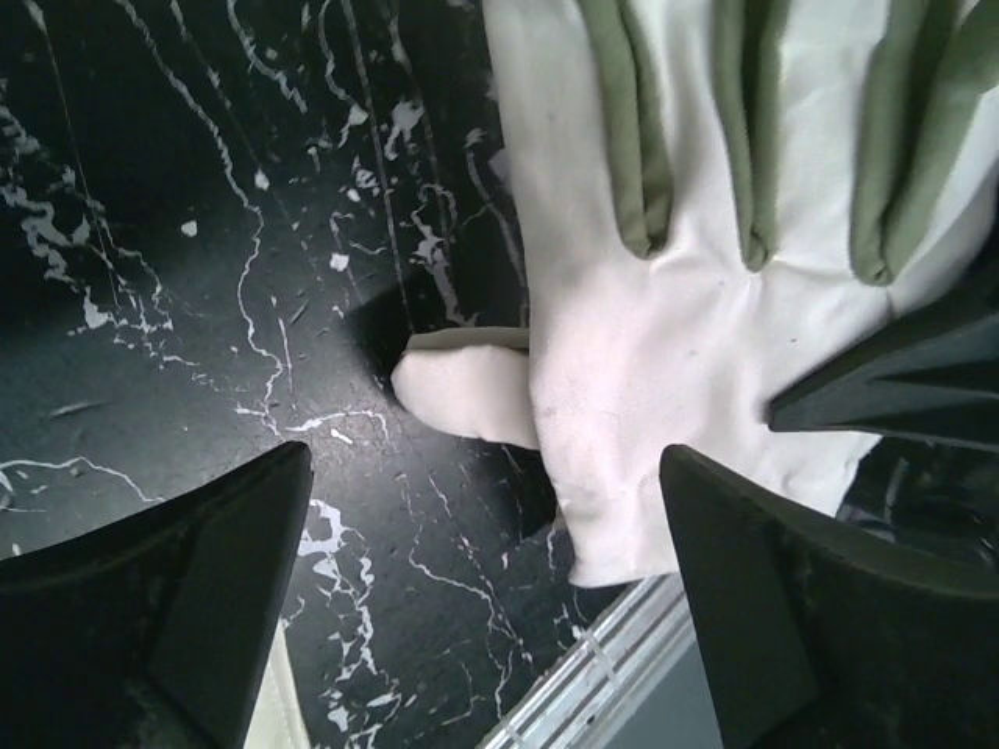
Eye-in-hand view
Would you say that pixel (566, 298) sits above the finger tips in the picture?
yes
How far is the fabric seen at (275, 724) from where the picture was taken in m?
0.220
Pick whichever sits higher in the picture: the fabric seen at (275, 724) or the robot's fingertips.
the robot's fingertips
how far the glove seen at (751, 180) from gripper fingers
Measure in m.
0.102
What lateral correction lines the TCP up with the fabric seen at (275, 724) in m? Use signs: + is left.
0.076
